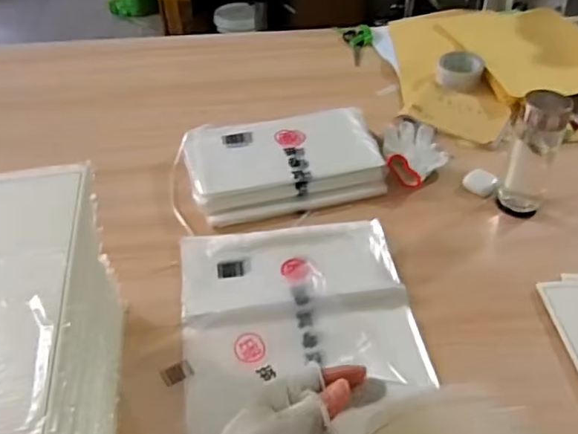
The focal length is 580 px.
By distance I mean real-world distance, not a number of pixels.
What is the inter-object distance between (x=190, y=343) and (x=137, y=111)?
1.987 feet

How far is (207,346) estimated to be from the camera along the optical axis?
2.334 feet

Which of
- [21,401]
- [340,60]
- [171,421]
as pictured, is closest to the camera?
[21,401]

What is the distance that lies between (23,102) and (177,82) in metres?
0.302

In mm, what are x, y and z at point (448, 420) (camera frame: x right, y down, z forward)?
(99, 126, 369)

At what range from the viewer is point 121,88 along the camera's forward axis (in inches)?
46.81

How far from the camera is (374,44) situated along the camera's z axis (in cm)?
131.8

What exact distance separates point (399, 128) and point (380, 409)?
2.344ft

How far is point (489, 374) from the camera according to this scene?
69.6 centimetres

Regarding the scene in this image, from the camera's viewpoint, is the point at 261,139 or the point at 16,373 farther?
the point at 261,139

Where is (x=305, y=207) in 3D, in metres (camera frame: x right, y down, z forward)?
(0.026, -0.015, 0.895)

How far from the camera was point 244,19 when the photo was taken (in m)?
2.817

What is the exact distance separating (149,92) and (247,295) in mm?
597

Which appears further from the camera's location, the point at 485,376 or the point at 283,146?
the point at 283,146

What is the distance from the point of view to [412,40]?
4.276 ft

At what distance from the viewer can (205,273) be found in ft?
2.649

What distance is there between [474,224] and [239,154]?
15.31 inches

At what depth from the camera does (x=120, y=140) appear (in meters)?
1.111

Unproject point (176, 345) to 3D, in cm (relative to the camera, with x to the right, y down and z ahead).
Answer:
(-13.6, 15.5, 71.4)

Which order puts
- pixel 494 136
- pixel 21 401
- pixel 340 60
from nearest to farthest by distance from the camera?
pixel 21 401 < pixel 494 136 < pixel 340 60

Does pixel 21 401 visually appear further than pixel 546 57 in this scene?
No

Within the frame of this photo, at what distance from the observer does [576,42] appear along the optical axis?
46.06 inches

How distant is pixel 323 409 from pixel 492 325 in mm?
452
